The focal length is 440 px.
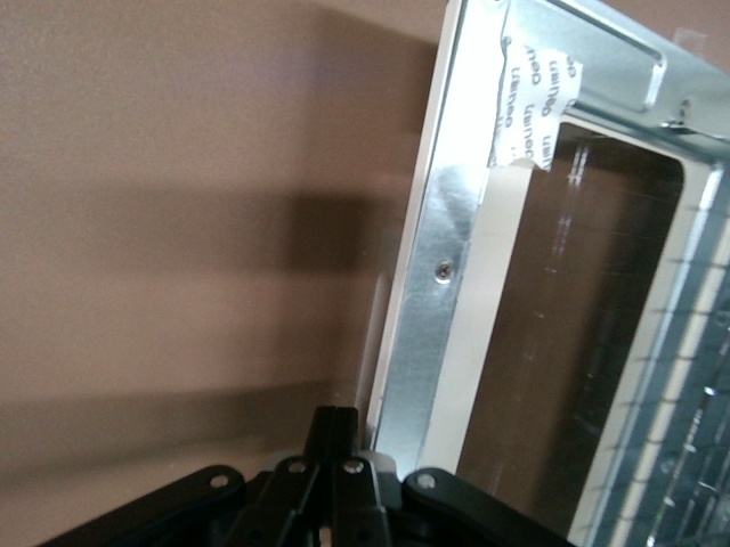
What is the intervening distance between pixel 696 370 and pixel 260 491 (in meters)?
0.23

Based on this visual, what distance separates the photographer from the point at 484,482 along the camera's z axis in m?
0.24

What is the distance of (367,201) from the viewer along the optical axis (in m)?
0.17

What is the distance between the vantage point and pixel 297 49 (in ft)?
0.49

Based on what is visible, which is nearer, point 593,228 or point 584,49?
point 584,49

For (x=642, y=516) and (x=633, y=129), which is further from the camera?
(x=642, y=516)

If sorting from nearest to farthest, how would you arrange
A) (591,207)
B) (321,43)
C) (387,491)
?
(387,491)
(321,43)
(591,207)

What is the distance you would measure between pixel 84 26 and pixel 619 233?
240 mm

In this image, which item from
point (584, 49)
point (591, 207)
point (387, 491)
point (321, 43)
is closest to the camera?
point (387, 491)

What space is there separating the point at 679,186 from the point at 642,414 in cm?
11.7

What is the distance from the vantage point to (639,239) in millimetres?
229

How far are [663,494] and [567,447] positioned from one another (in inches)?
1.95

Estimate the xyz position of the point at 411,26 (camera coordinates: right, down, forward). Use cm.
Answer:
(1.5, -9.3, 16.3)

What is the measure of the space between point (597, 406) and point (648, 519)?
0.06 metres

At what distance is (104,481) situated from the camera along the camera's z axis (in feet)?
0.53

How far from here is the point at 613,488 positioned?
9.27 inches

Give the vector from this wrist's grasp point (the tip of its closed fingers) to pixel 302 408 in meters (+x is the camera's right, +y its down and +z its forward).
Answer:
(-0.019, 0.004, 0.031)

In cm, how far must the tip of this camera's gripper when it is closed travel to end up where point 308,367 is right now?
3.5

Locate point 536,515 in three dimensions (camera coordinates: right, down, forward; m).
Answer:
(0.100, 0.146, 0.262)

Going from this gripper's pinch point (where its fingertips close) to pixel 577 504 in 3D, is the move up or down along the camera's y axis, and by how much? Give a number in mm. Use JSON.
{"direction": "down", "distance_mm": 78}

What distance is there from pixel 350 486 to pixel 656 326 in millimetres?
195

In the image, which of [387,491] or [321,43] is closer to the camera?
[387,491]

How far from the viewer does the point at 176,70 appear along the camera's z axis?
0.449 feet

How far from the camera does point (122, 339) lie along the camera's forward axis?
150mm

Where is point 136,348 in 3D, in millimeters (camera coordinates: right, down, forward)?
(-82, 26, 153)

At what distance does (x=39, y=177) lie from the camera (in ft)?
0.43

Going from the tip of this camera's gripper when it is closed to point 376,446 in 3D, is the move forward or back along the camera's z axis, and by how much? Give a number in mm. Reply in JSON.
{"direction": "back", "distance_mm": 26}
